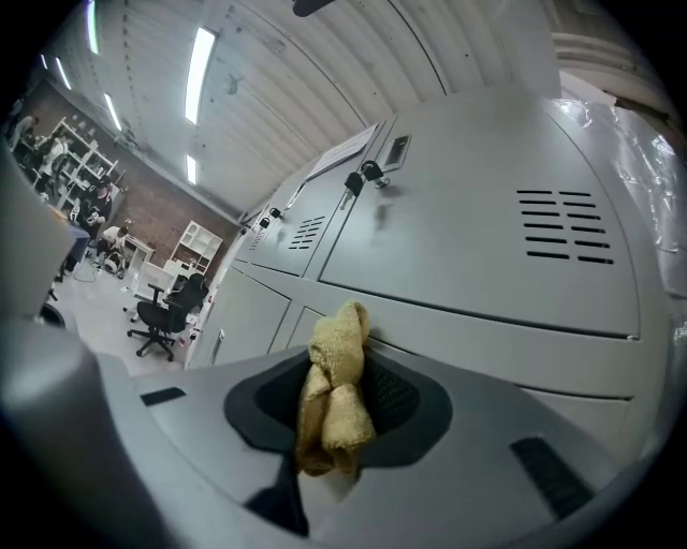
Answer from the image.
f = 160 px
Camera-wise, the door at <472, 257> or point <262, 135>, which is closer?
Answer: door at <472, 257>
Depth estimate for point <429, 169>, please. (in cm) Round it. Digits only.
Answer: 15
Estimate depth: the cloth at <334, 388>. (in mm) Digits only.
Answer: 77
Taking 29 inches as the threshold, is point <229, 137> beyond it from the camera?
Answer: Yes.
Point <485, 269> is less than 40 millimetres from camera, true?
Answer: No.
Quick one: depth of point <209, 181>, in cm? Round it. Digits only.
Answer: 283
